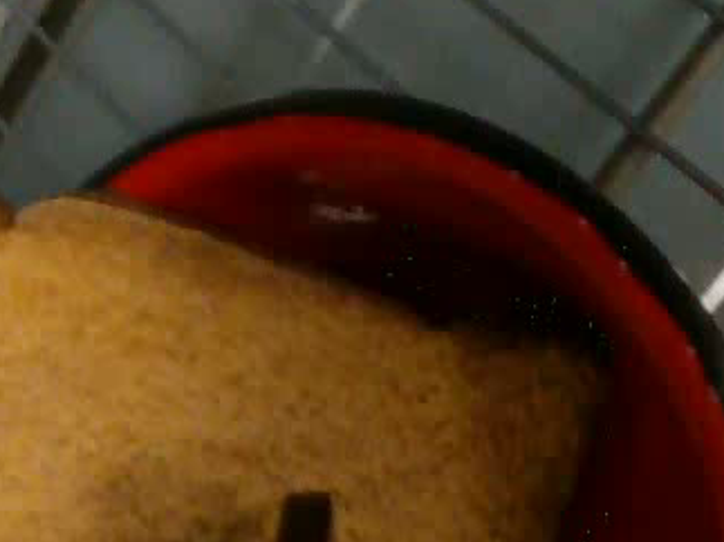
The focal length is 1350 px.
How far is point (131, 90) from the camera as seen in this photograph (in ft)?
1.05

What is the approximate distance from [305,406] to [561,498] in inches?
1.69

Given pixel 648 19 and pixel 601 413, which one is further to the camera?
pixel 648 19

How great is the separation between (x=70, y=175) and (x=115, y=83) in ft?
0.08

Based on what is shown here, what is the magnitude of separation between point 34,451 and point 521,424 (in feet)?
0.25

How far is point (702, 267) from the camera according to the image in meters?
0.26

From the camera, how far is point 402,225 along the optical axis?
0.22 meters

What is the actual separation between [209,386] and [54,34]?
0.15 meters

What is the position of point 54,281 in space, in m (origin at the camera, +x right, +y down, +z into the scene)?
(-0.048, 0.002, 0.212)

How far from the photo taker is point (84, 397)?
0.702 feet

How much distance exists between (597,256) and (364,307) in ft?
0.15

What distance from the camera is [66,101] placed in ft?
1.08

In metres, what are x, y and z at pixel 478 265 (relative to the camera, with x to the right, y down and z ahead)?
(0.019, -0.001, 0.215)

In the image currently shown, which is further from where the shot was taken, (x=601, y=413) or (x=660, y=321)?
(x=601, y=413)

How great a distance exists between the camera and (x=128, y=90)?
0.32m

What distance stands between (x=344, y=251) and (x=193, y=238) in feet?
0.09

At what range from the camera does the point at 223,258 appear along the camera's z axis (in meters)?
0.21

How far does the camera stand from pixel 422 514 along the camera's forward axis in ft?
0.70

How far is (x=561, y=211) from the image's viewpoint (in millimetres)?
181

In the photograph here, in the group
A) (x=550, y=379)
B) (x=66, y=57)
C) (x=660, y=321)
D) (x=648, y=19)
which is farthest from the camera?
(x=66, y=57)

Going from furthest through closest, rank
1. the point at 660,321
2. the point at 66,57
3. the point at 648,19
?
the point at 66,57 → the point at 648,19 → the point at 660,321

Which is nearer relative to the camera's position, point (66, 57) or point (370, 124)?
point (370, 124)

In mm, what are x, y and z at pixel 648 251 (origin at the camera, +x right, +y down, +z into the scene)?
(37, -2, 176)
